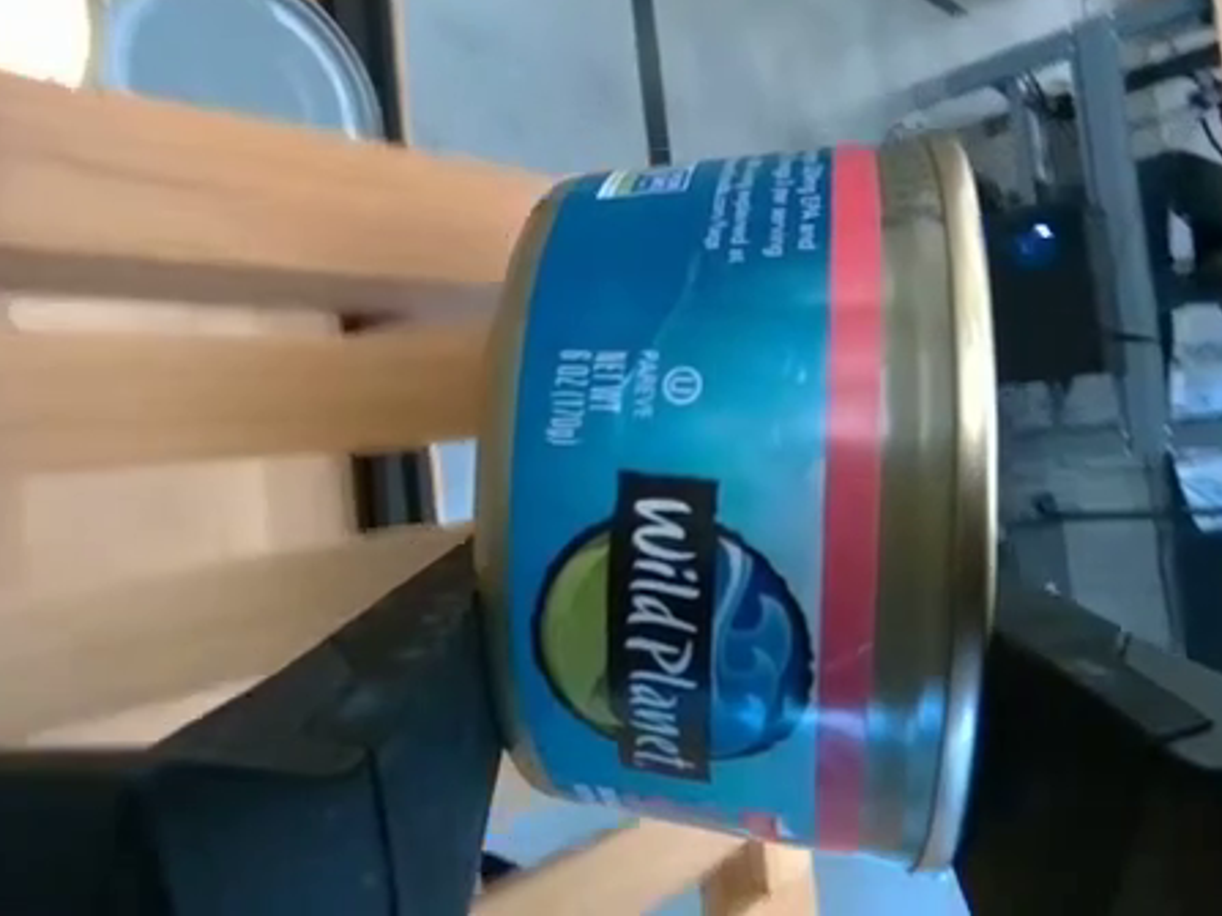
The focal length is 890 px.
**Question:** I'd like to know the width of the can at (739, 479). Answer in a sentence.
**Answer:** The estimated width of the can at (739, 479) is 46 mm.

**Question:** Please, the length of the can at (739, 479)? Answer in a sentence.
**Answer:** The longest visible dimension of the can at (739, 479) is 68 mm.

